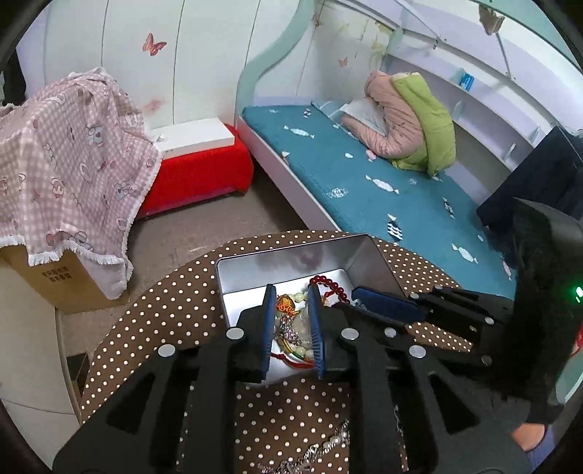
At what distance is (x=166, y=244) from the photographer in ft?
3.281

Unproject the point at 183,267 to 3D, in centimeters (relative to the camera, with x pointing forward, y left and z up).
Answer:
(21.6, 11.4, -3.4)

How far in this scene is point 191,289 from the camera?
204mm

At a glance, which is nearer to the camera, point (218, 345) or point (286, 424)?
point (218, 345)

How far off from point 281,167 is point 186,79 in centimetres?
74.3

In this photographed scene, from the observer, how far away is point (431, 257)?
71.7 cm

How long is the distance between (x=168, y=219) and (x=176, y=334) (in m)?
1.094

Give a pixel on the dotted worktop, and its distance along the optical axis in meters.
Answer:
[175, 302], 0.190 meters

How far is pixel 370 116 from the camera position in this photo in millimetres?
1124

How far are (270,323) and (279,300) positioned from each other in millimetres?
111

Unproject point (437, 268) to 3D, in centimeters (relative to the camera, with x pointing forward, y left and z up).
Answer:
(29.3, -22.7, -5.3)

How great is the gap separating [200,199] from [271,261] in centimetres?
109.0

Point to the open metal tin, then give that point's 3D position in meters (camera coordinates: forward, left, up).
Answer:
[291,255], at (0.187, 0.000, -0.017)

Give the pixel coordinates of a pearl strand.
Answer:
(328, 448)

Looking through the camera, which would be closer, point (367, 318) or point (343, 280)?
point (367, 318)

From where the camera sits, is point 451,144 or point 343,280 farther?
point 451,144

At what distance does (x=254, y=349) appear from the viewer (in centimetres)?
7.4

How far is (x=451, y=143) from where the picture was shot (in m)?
0.977

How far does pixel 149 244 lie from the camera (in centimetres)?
97.4

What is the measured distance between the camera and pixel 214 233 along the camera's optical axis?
3.664 ft
